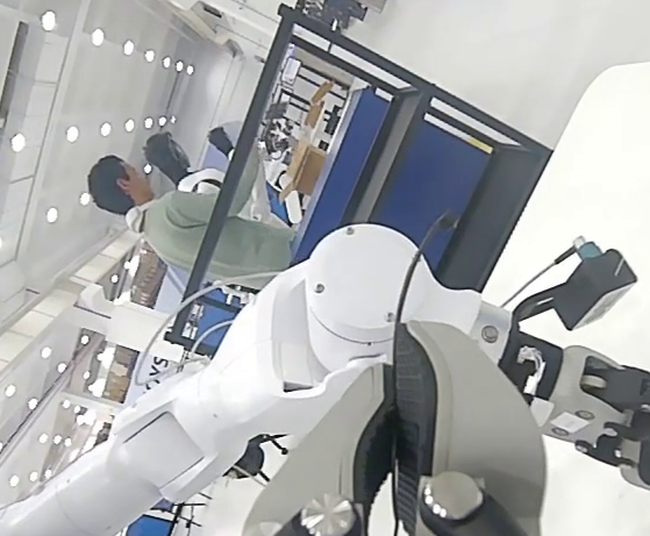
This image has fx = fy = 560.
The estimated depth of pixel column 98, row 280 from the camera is 698 centimetres.
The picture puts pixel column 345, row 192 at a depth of 214 centimetres.
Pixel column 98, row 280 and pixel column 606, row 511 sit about 715 centimetres from each other.
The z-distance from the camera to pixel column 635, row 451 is 33 centimetres.
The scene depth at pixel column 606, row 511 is 43 centimetres.
